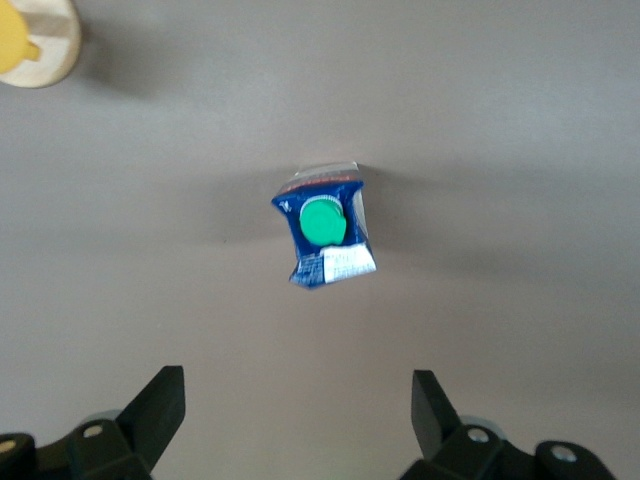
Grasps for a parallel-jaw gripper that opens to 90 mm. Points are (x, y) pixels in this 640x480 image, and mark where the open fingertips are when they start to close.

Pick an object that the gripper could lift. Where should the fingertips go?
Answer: [[281, 240], [374, 216]]

